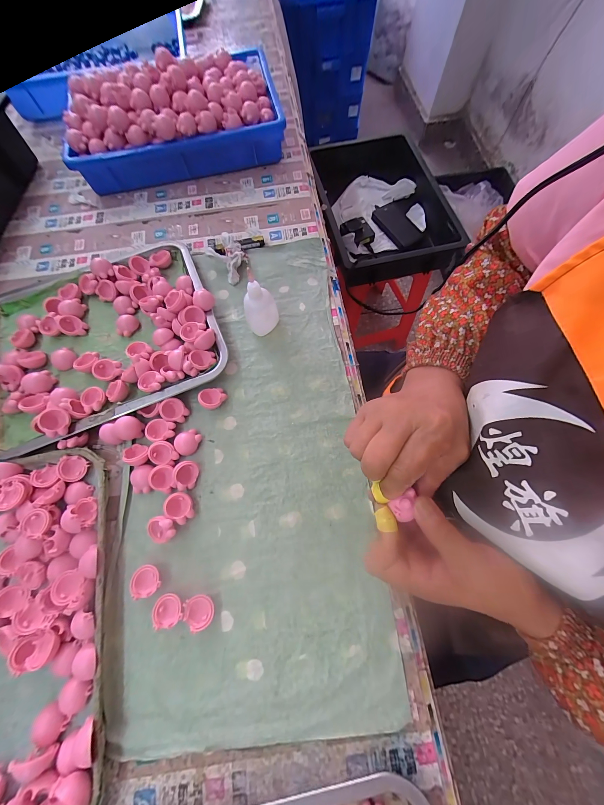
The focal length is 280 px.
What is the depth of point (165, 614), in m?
0.278
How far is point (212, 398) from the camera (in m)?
0.349
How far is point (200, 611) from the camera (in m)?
0.278
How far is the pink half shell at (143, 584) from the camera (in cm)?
29.7
